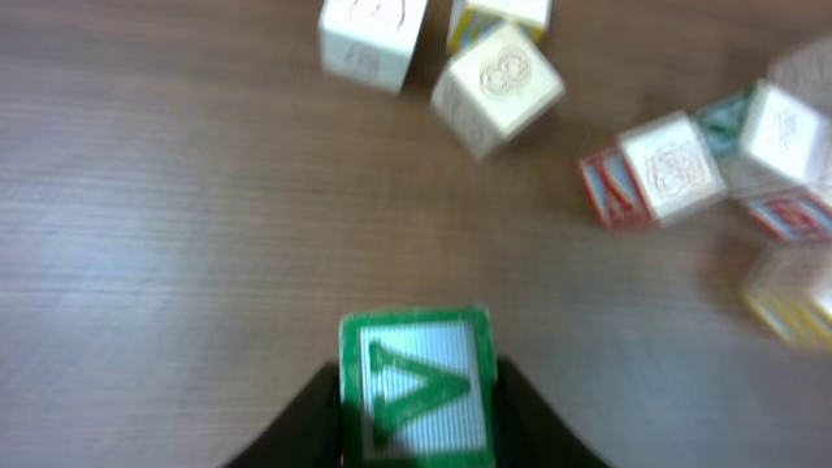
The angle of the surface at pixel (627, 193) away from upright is 2 deg.
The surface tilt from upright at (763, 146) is 87 deg.
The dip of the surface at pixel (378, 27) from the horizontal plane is 5 deg.
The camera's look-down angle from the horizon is 78 deg.
